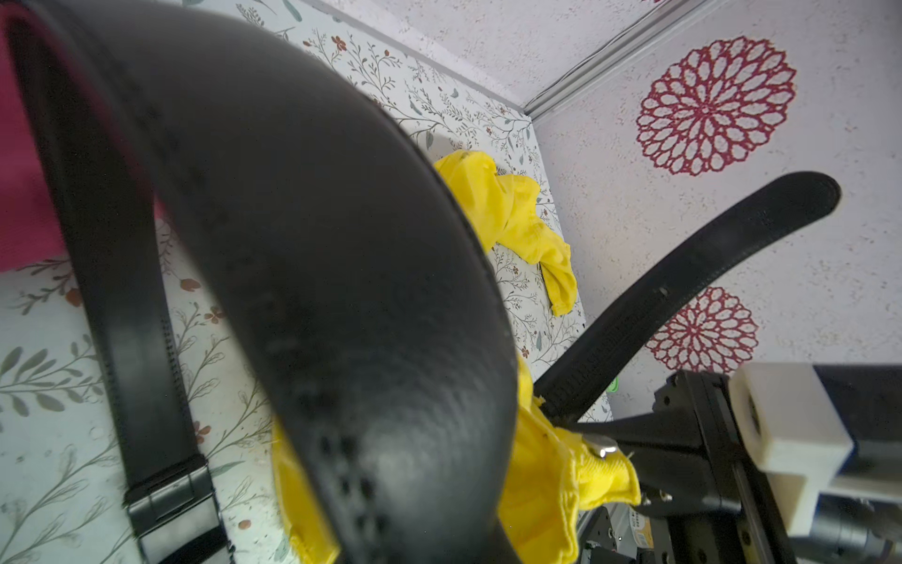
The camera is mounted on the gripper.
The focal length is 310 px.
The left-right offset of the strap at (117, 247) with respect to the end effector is 18 centimeters left.
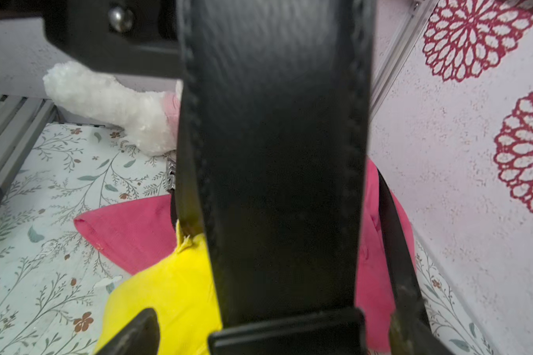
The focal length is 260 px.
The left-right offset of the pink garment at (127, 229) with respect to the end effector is 21 centimeters left.
